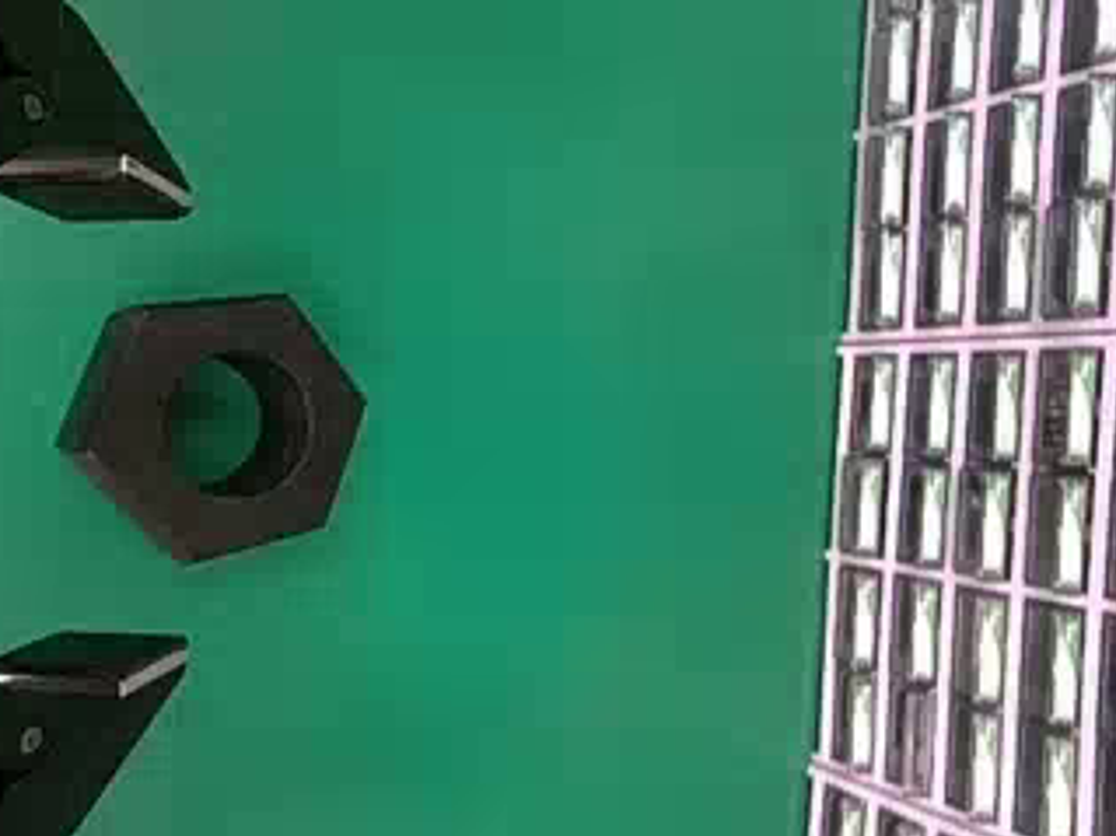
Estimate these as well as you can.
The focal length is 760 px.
will need to grip the nut located at column 271, row 501, how wide is it
[A] 9.6 centimeters [B] 18.3 centimeters [C] 34.9 centimeters
Answer: A
Compute the depth of the nut located at column 271, row 501 in camera coordinates.
[A] 12.6 centimeters [B] 2.9 centimeters [C] 26.2 centimeters [D] 6.1 centimeters
Answer: C
